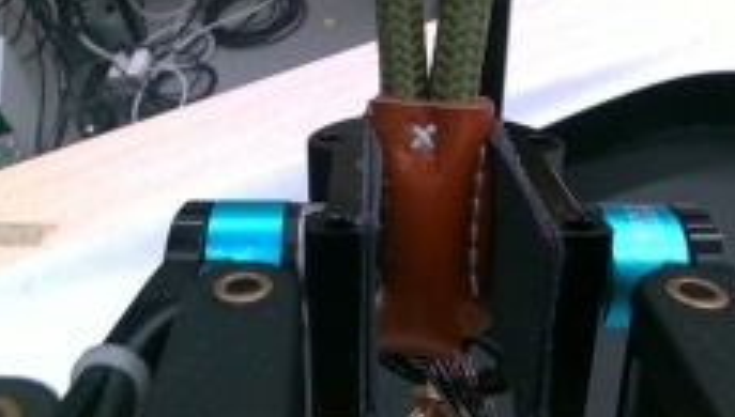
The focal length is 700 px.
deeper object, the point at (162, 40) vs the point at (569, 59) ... the point at (162, 40)
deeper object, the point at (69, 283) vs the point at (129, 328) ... the point at (69, 283)
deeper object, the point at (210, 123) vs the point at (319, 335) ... the point at (210, 123)
